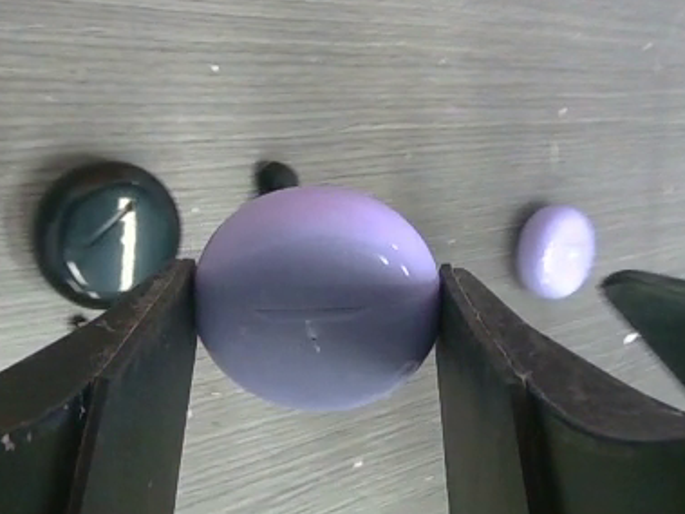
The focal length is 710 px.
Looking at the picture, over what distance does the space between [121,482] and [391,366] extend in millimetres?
57

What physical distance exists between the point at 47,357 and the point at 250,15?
0.645 ft

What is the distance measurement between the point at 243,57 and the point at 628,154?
0.26 metres

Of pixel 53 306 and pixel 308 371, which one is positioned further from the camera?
pixel 53 306

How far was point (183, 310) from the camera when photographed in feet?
0.44

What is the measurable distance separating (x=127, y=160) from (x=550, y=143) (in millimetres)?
233

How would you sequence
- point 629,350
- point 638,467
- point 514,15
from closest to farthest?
point 638,467, point 514,15, point 629,350

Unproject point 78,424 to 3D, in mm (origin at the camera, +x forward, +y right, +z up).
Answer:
(79, -29, -18)

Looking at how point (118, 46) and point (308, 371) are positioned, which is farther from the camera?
point (118, 46)

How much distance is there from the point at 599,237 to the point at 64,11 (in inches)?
12.57

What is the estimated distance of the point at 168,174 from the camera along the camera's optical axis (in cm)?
25.3

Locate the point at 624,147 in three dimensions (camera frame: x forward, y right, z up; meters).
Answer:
(0.420, 0.167, 0.065)

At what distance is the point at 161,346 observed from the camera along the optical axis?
11.7cm

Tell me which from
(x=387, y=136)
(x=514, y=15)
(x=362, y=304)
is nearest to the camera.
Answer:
(x=362, y=304)

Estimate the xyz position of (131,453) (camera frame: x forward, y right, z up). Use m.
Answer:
(0.101, -0.030, -0.027)

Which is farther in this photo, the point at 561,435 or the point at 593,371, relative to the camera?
the point at 593,371

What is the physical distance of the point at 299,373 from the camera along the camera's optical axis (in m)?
0.14

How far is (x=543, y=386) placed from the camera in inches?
3.42

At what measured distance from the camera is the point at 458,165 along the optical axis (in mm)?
340

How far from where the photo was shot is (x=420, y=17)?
0.31 metres

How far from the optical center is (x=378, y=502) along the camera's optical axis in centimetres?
34.6

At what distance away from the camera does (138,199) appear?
8.94 inches

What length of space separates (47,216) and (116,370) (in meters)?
0.14
